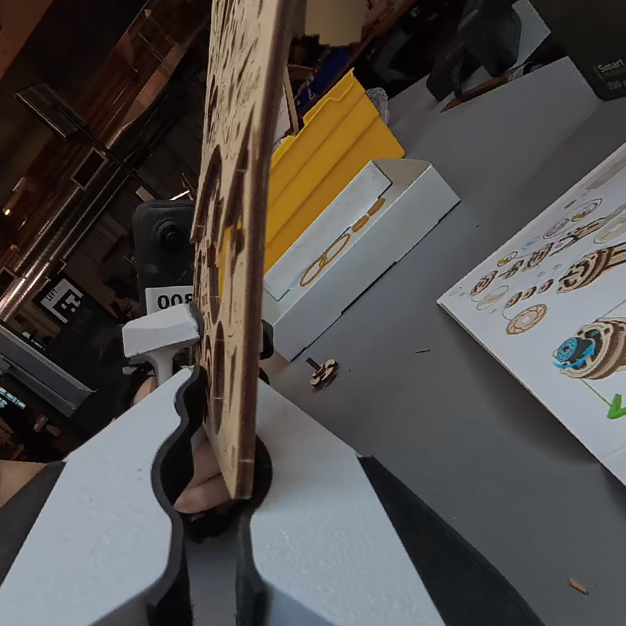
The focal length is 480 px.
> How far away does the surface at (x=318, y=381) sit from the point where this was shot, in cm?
32.1 cm
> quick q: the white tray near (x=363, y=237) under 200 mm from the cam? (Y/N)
N
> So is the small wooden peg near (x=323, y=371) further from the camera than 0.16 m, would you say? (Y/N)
Y
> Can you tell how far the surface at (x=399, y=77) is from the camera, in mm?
4084 mm
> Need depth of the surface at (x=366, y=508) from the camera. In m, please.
0.082 m
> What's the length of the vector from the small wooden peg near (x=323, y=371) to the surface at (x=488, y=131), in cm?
24.6 cm
